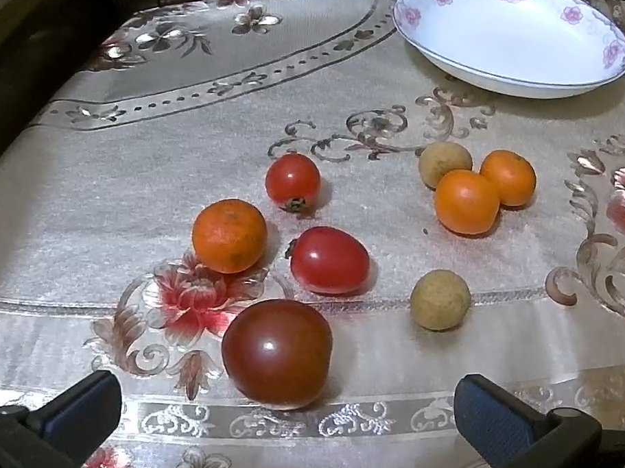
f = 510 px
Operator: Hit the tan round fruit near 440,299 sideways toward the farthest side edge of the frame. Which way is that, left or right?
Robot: left
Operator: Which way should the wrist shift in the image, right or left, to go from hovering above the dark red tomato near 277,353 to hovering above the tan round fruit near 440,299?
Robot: right
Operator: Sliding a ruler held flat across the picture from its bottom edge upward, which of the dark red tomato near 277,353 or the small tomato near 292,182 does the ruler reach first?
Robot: the dark red tomato
